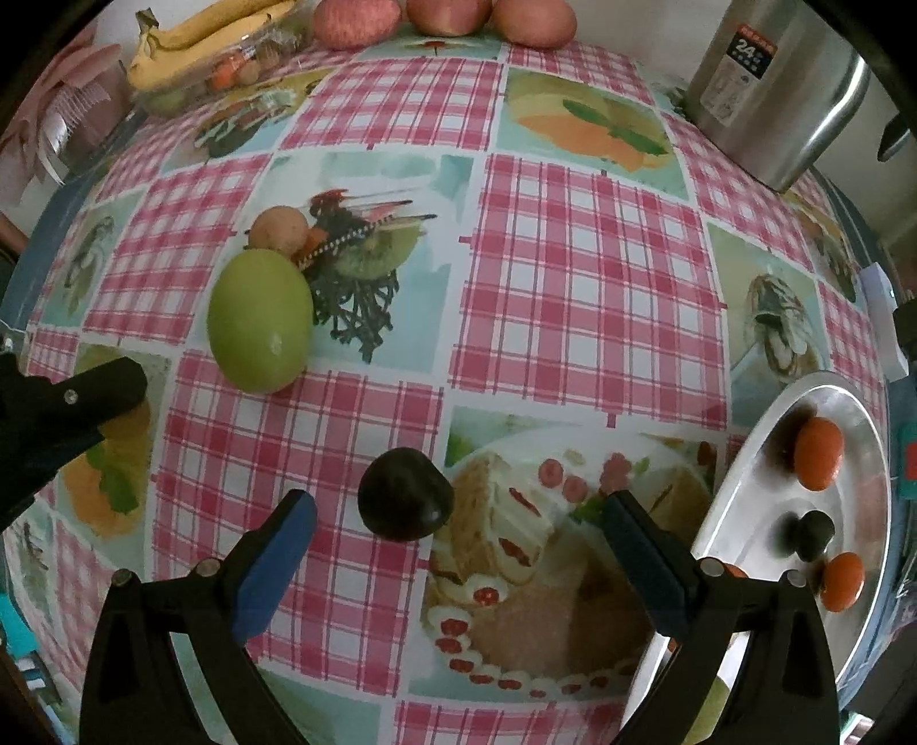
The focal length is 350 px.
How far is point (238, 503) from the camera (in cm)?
11.2
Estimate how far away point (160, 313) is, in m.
0.13
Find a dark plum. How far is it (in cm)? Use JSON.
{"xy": [404, 494], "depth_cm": 9.5}
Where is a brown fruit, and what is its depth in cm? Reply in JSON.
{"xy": [279, 230], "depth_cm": 11.6}
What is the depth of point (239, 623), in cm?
5.2
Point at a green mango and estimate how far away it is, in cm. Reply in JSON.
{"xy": [259, 320], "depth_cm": 9.3}
